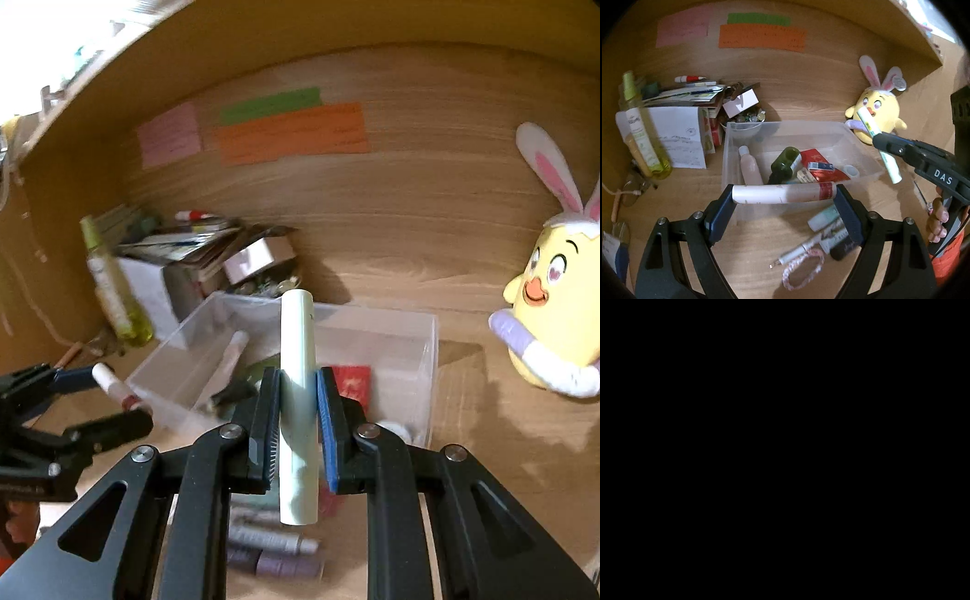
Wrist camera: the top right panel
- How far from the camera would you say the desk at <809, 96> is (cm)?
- 38.8 cm.
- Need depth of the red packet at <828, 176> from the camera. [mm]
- 249 mm.
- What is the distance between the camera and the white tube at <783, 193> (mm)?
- 102 mm.
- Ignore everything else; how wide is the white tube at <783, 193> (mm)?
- 15 mm.
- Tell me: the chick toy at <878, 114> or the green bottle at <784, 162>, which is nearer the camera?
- The green bottle.
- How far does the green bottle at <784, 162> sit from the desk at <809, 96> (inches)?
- 9.4 in.
